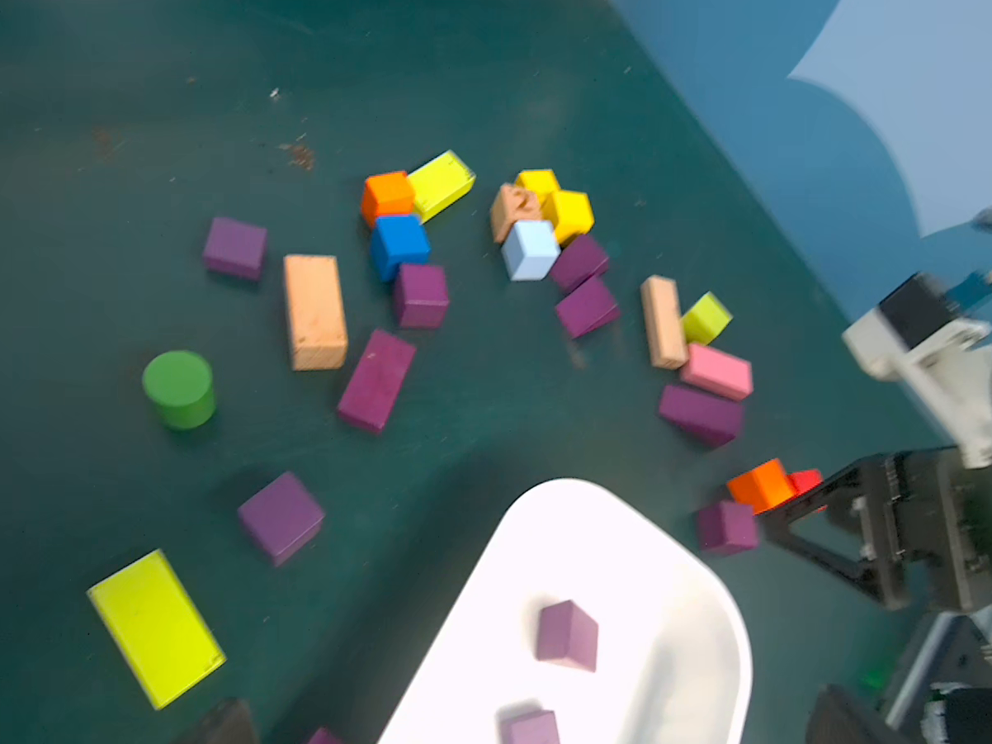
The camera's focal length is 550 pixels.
1. Is the small dark purple matte brick @ (422, 278) sitting left or right of the fingertips?
Left
2. How far from the camera would you say the small dark purple matte brick @ (422, 278) is, in centimetres? A rough figure will do. Say it as you would aloud.
Thirty-six centimetres
3. how far ahead of the gripper tips is the purple cube @ (279, 516) along its axis
(Unit: centimetres) A rough figure will do. Say it as you would aloud.
Fifteen centimetres
4. The gripper must shift which way to line up with the purple cube @ (279, 516), left or right?
Left
